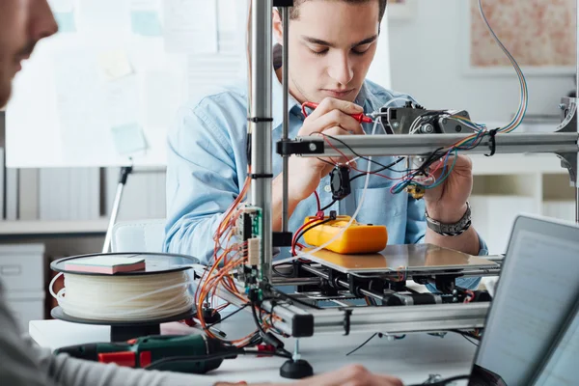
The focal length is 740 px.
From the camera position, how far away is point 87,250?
115 inches

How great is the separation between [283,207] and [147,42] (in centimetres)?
154

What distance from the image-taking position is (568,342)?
30.4 inches

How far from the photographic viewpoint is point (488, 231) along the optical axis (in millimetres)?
2848

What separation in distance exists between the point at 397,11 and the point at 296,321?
8.38 feet

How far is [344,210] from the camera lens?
5.43 feet

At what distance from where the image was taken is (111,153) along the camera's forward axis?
7.88ft

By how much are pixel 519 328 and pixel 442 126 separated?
361 millimetres

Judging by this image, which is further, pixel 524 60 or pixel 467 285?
pixel 524 60

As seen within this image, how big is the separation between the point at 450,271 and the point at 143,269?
430 millimetres

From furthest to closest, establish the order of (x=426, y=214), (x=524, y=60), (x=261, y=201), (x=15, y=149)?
(x=524, y=60), (x=15, y=149), (x=426, y=214), (x=261, y=201)

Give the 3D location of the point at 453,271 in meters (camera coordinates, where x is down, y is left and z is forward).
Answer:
(0.11, -0.22, 1.01)

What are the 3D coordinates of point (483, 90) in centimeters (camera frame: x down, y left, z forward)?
(-46, -86, 329)

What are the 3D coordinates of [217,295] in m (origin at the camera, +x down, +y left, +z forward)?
(0.16, 0.11, 1.14)

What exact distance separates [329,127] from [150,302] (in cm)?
38

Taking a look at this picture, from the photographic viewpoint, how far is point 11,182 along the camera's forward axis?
2.78 meters

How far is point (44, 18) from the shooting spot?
2.46ft

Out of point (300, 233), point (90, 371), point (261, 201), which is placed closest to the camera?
point (90, 371)

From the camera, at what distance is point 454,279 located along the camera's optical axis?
1041mm

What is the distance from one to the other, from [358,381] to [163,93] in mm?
1837

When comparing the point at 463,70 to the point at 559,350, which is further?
the point at 463,70

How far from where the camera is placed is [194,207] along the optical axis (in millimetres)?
1499

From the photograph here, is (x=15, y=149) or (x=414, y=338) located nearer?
(x=414, y=338)
